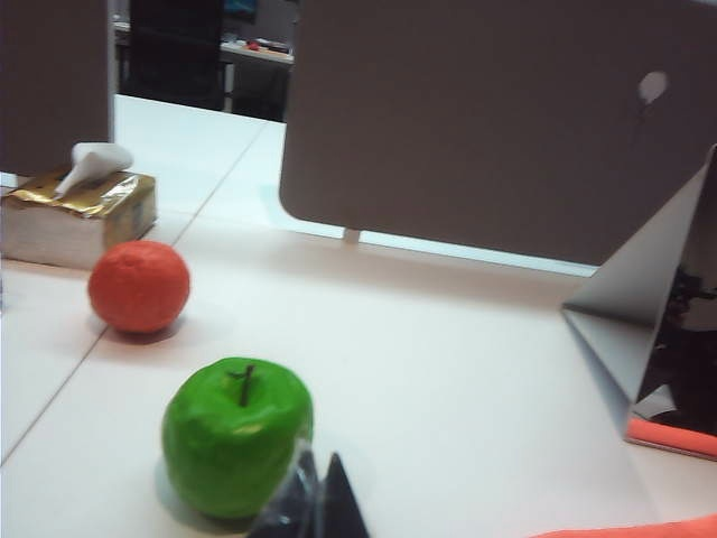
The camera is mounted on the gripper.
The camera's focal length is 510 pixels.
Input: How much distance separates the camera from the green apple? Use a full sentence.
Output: Along the camera's viewing axis, the green apple is 25.1 centimetres out.
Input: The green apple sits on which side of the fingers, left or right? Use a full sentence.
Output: Relative to the end effector, the green apple falls on the left.
